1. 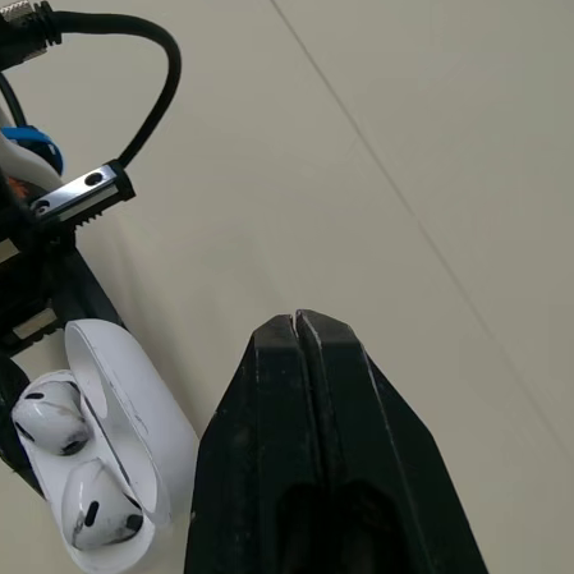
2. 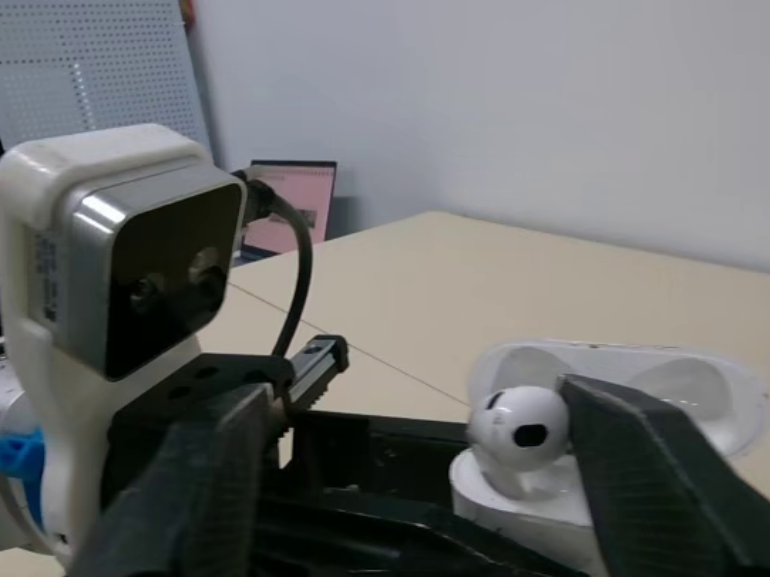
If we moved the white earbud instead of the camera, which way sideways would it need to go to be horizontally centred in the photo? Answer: left
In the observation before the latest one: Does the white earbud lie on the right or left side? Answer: left
